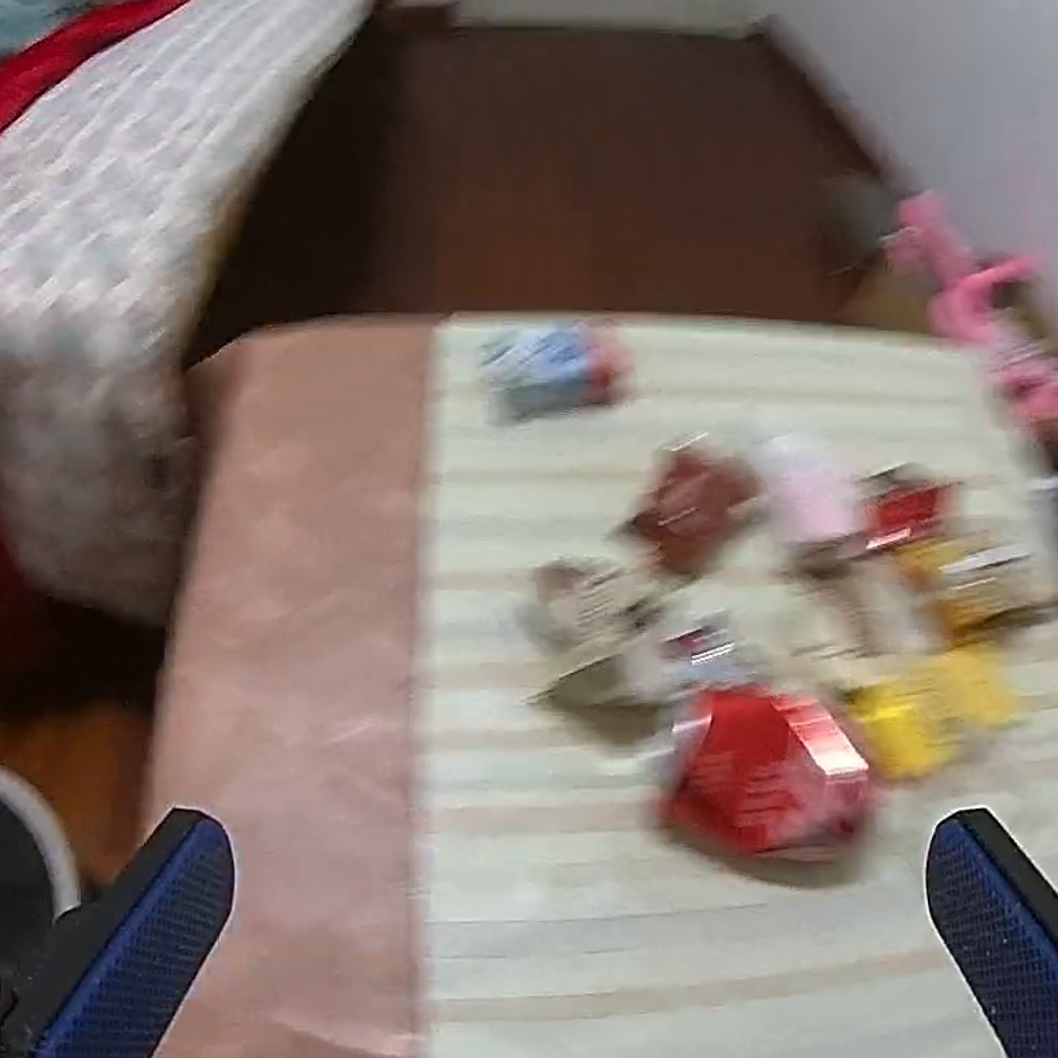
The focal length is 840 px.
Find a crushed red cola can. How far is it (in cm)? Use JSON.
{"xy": [772, 780], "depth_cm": 38.9}
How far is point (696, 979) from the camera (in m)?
0.37
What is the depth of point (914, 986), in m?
0.37
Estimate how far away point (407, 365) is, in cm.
60.2
